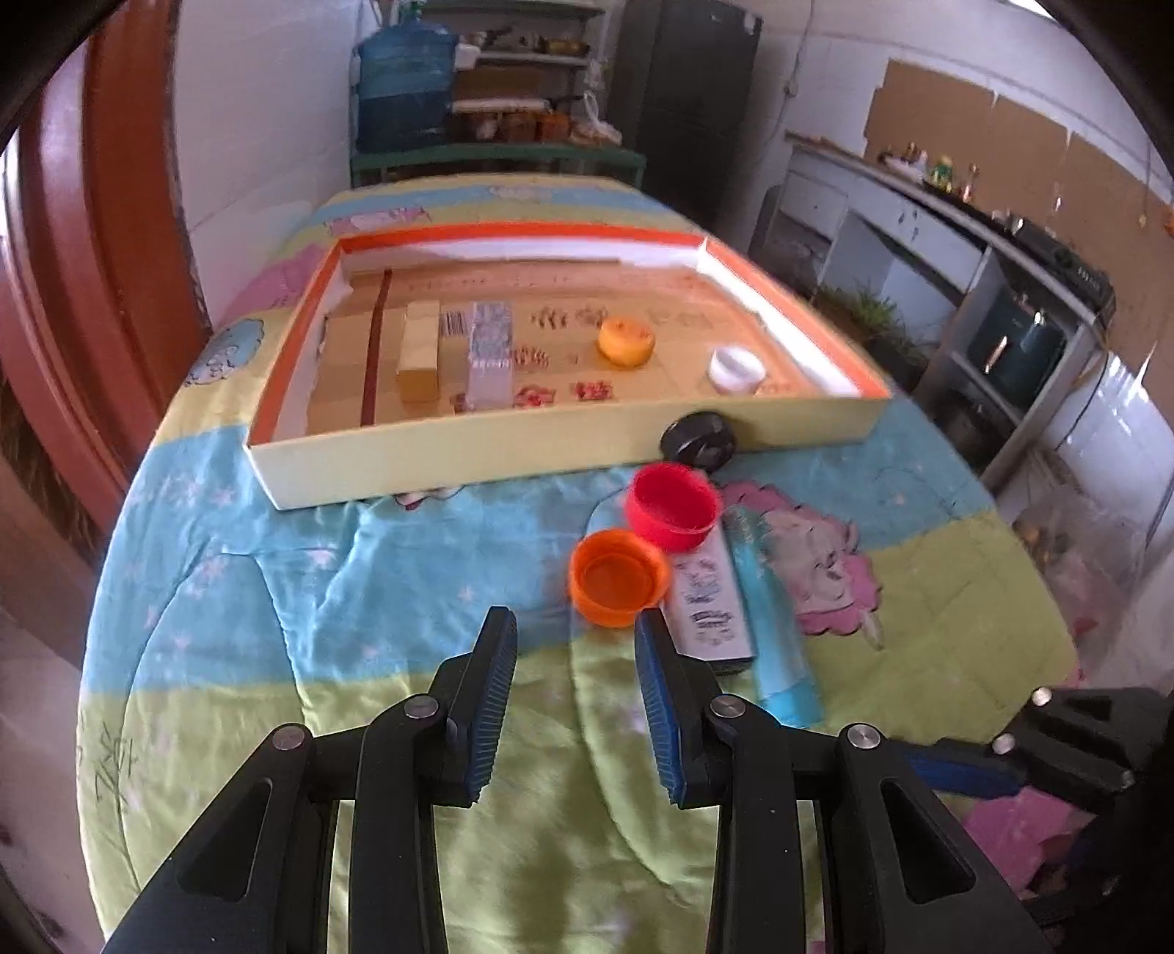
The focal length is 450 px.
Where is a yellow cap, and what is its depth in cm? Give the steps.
Pixel: (626, 340)
Edge pixels: (597, 334), (652, 352)
Apparent size = sqrt((652 - 597)^2 + (352 - 334)^2) = 58 px
Physical size: about 3.0 cm
Distance = focal length * physical size / apparent size = 450 * 3.0 / 58 = 23.3 cm
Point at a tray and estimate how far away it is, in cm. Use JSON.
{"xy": [514, 463], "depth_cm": 16.1}
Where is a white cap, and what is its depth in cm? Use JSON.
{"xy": [736, 369], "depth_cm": 22.6}
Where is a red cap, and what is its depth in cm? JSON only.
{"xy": [673, 507], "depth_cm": 14.9}
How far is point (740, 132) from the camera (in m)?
1.684
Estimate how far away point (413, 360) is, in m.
0.178
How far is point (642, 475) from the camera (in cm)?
14.5
